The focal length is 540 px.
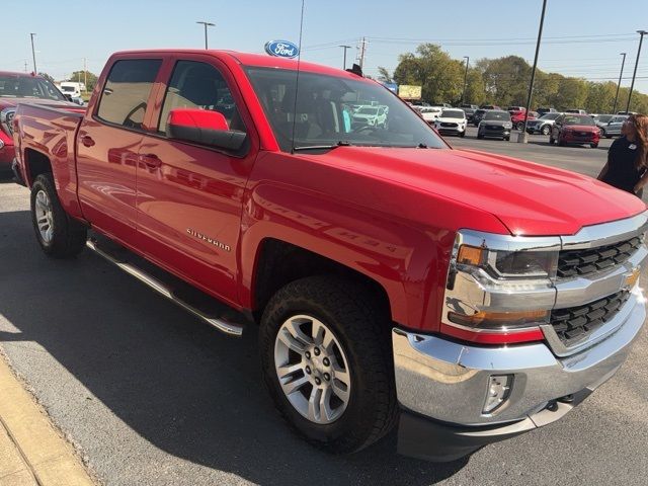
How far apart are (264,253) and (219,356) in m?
1.11

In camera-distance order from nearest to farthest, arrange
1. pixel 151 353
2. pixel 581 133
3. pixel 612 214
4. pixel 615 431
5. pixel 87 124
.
pixel 612 214 → pixel 615 431 → pixel 151 353 → pixel 87 124 → pixel 581 133

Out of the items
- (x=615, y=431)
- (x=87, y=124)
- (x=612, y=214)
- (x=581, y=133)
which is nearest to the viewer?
(x=612, y=214)

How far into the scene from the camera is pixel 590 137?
28.3 m

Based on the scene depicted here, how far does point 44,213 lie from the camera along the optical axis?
5.32 meters

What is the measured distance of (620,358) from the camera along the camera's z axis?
2518mm

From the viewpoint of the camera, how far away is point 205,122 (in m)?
2.84

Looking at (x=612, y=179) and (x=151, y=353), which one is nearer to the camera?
(x=151, y=353)

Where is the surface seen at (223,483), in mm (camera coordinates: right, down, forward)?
(-453, 1081, 2422)

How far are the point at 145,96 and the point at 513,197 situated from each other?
2.70m

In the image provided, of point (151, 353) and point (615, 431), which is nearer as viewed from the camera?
point (615, 431)

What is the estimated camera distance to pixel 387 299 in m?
2.40

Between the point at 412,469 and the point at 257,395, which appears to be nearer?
the point at 412,469

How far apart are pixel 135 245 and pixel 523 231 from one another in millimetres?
2837

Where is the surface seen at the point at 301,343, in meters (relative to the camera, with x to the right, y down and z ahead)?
(-0.11, 0.50, 2.68)

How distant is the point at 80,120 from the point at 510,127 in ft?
100

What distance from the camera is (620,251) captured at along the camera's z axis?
2455 mm

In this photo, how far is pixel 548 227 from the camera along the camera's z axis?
2.04 meters

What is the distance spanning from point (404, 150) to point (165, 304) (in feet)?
7.86

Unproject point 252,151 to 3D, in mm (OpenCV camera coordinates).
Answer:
(-374, -480, 2824)

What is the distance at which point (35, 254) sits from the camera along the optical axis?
5477 mm

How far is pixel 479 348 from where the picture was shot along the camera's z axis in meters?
2.00

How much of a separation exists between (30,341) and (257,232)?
2013 mm
